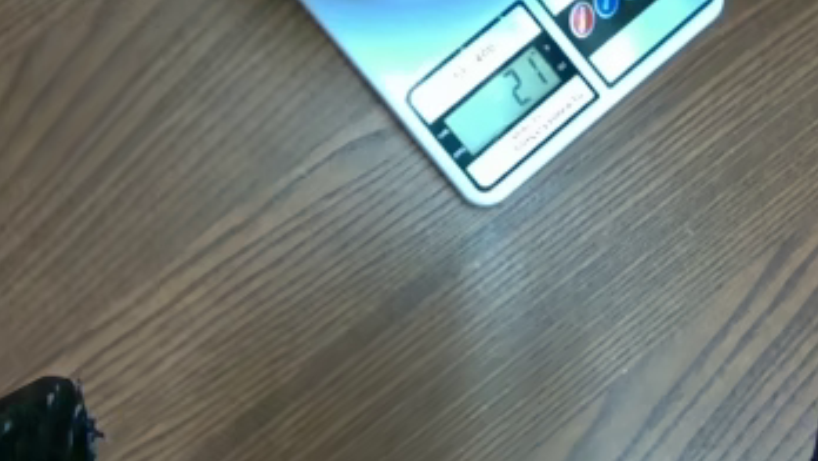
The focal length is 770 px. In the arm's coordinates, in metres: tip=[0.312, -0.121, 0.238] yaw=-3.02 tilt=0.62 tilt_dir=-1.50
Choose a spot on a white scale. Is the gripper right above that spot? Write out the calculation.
White scale: at (504, 48)
Going straight down, the gripper lands at: (440, 318)
Offset right in the image ≈ 0.026 m
Offset up in the image ≈ 0.117 m
Image right, in the arm's axes = (cos(yaw), sin(yaw)) = (cos(-3.02), sin(-3.02)) = (-0.993, -0.121)
Image up, in the arm's axes = (-sin(yaw), cos(yaw)) = (0.121, -0.993)
Move = offset right * image right + offset up * image up = 0.026 * (-0.993, -0.121) + 0.117 * (0.121, -0.993) = (-0.012, -0.119) m
Target = tip + move = (0.312, -0.121) + (-0.012, -0.119) = (0.300, -0.240) m
Length of the move = sqrt((-0.012)^2 + (-0.119)^2) = 0.120 m
Lined up (within 0.02 m)? 0.120 >= 0.02, so no
